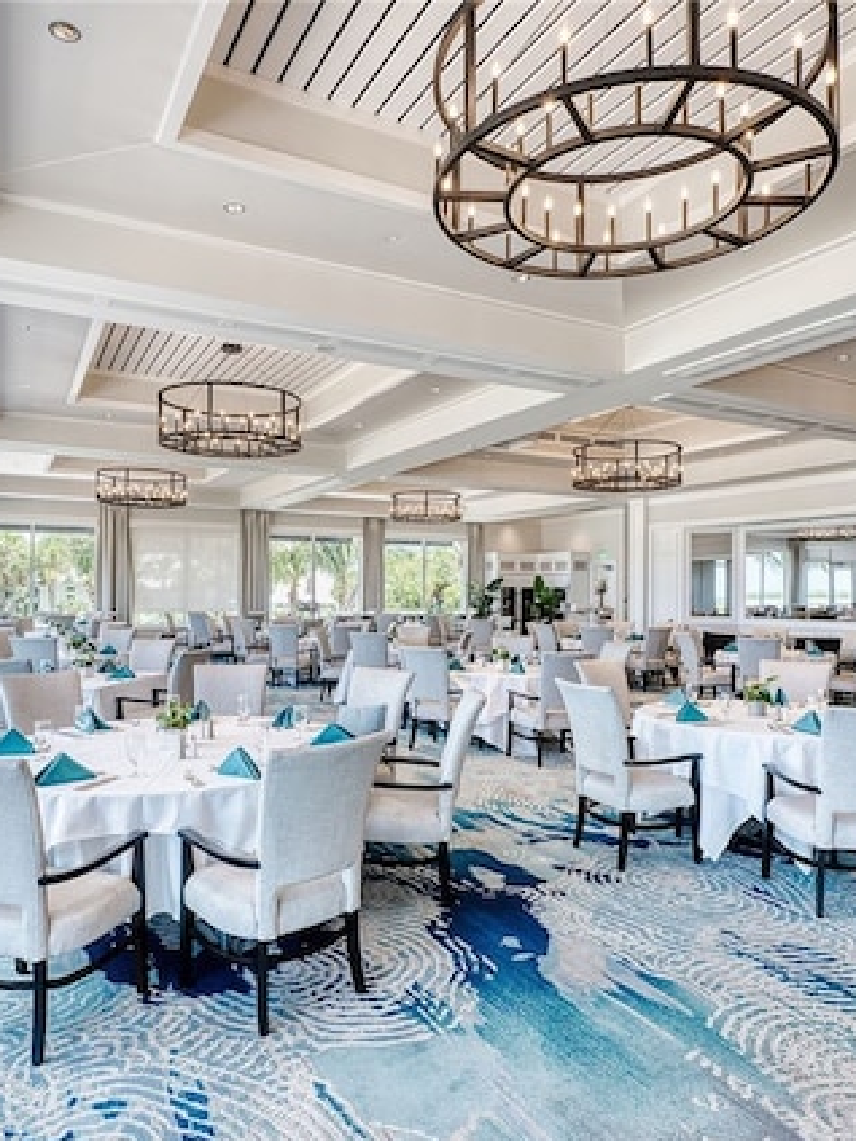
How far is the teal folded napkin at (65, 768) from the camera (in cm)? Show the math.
Edge pixels: (34, 782), (96, 773)
Real size ≈ 23.9 cm
Apparent size = √((96 − 34)² + (782 − 773)²) = 63 px
Focal length ≈ 830 px
Distance = focal length × real size / apparent size = 830 × 23.9 / 63 = 314.9 cm
